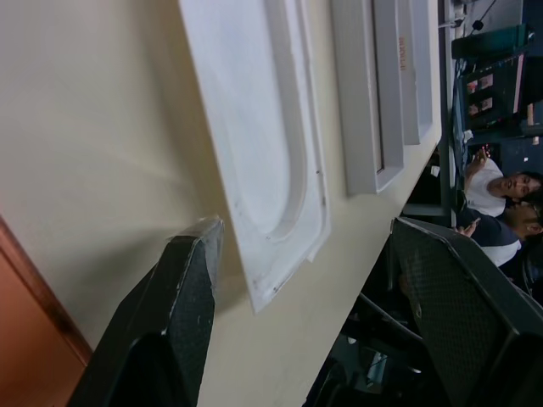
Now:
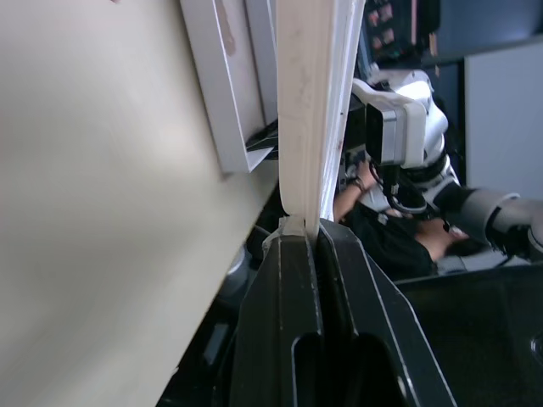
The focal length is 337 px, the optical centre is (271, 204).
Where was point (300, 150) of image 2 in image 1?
moved
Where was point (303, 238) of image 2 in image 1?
on the gripper
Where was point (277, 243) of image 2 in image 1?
on the gripper
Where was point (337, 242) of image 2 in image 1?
on the gripper
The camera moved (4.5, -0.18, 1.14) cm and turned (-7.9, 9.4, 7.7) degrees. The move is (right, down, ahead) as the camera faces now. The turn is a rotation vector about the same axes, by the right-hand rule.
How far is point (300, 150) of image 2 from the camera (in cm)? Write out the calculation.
In image 1: it moved, so can't triangulate
Depth ~ 7.4 cm
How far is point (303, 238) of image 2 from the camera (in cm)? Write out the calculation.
In image 1: it moves with the camera, so can't triangulate
Depth ~ 7.6 cm
